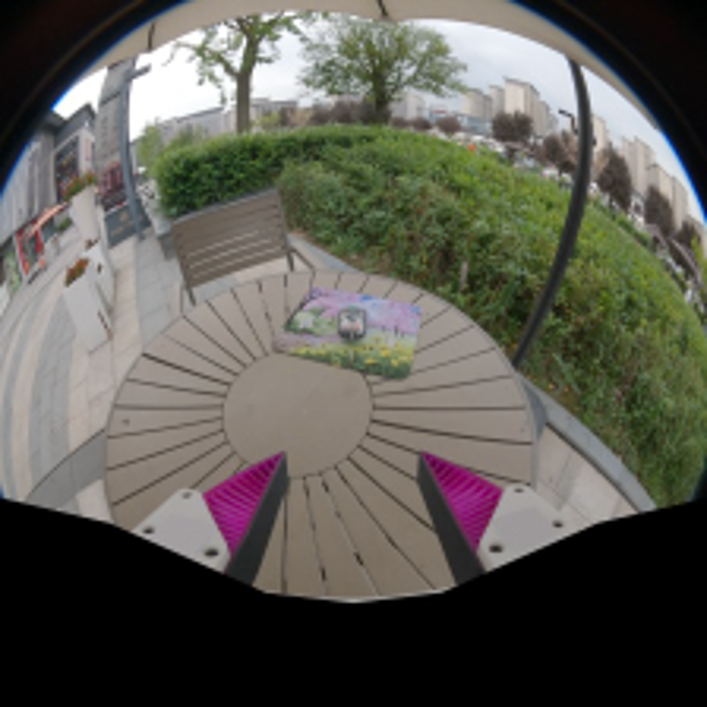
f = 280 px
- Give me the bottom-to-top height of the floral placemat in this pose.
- 0.027m
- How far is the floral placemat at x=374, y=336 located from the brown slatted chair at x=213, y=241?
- 0.869m
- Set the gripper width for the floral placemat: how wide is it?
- 0.267m
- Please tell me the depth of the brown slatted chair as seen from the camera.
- 0.971m
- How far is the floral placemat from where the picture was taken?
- 0.544m
